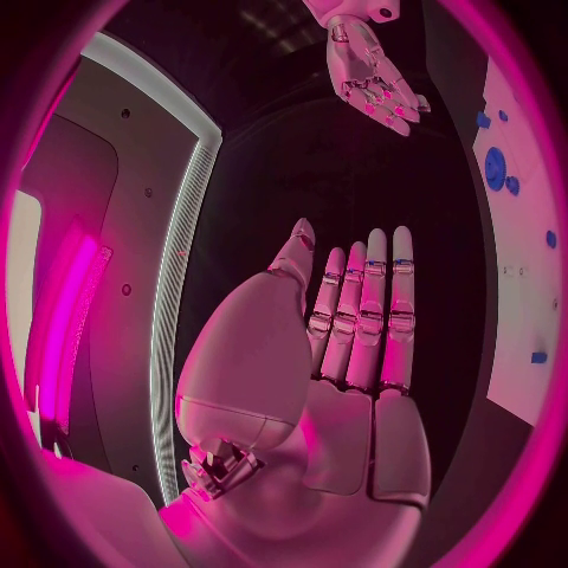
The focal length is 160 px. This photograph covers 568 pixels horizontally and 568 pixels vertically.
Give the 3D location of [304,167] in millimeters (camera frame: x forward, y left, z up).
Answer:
(592, -78, 382)

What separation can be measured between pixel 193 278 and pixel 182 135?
3.392ft

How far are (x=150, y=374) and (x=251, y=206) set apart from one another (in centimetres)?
121.5

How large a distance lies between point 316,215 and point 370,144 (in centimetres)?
29.5

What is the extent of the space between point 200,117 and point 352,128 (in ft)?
4.72

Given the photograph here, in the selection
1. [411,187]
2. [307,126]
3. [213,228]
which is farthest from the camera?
[213,228]

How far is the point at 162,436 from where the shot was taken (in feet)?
2.92

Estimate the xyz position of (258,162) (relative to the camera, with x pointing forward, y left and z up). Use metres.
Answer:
(0.788, 0.147, 0.536)

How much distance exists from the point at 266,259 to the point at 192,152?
4.050 ft

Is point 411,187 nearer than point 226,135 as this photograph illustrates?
Yes

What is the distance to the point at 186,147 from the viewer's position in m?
1.05

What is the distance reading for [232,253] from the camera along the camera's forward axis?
782 mm

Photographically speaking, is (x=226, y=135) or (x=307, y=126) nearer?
(x=307, y=126)

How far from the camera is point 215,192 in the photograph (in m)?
1.05

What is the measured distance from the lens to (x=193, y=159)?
1.13 m

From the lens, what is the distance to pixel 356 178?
1.509 feet

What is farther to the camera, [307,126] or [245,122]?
[245,122]

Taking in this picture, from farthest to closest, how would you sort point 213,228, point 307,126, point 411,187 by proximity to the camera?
point 213,228, point 307,126, point 411,187

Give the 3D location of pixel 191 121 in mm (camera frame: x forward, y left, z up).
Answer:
(1029, 855, 1187)

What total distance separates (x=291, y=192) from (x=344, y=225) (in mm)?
264

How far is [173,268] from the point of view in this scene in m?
1.06

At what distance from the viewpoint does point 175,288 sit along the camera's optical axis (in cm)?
107.8

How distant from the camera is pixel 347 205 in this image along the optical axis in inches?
18.46
